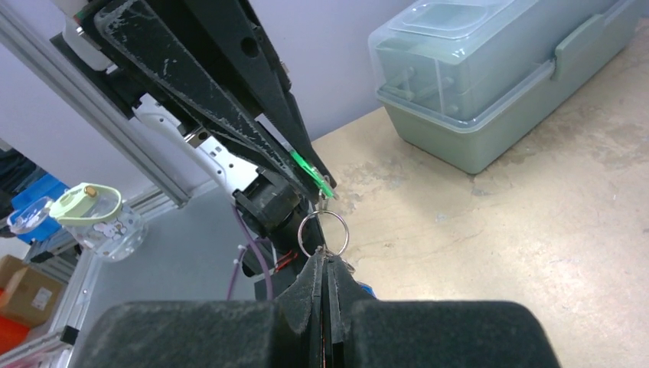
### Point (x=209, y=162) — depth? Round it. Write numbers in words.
forty-six centimetres

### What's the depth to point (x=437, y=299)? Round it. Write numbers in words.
forty-two centimetres

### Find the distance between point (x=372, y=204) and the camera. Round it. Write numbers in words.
fifty-seven centimetres

